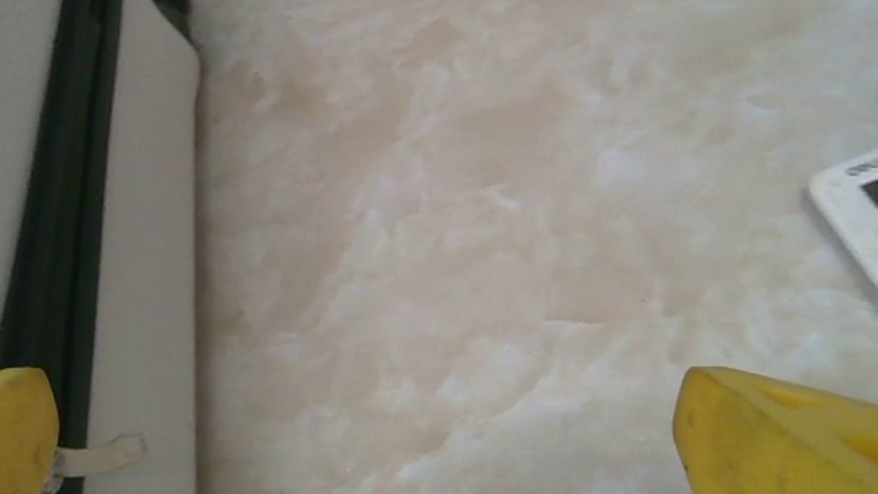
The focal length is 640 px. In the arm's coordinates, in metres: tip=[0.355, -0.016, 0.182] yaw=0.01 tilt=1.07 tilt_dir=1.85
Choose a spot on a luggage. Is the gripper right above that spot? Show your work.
Luggage: pixel (23, 76)
Where the gripper would land: (570, 486)
Gap right in the picture ≈ -0.163 m
Gap up in the picture ≈ 0.142 m
Picture right, in the arm's axes = (cos(yaw), sin(yaw)) = (cos(0.01), sin(0.01)) = (1.000, 0.010)
Picture up, in the arm's axes = (-sin(yaw), cos(yaw)) = (-0.010, 1.000)
Move = gap right * picture right + gap up * picture up = -0.163 * (1.000, 0.010) + 0.142 * (-0.010, 1.000) = (-0.164, 0.140) m
Target = tip + move = (0.355, -0.016) + (-0.164, 0.140) = (0.191, 0.124) m
Distance to move = sqrt((-0.164)^2 + 0.140^2) = 0.216 m
Lined up (within 0.02 m)? 0.216 >= 0.02, so no
